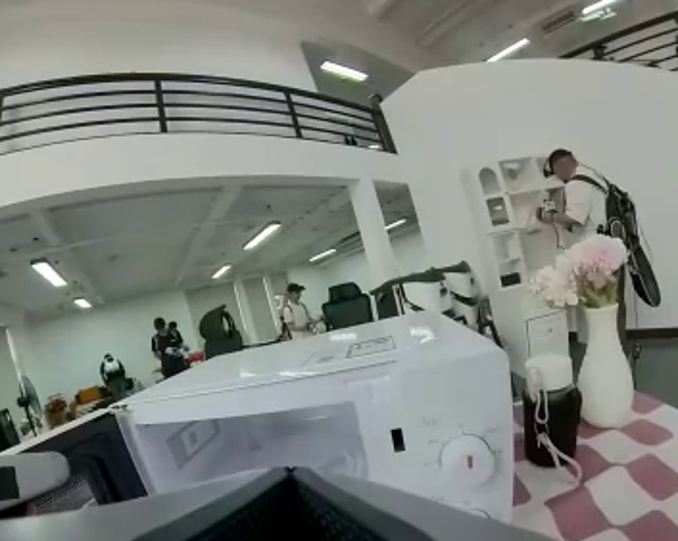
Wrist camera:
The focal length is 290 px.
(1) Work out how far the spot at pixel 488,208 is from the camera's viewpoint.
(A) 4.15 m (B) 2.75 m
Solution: (B) 2.75 m
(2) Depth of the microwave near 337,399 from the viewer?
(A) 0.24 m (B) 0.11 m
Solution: (A) 0.24 m
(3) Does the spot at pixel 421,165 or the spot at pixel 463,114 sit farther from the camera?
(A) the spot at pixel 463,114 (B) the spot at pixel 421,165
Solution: (B) the spot at pixel 421,165
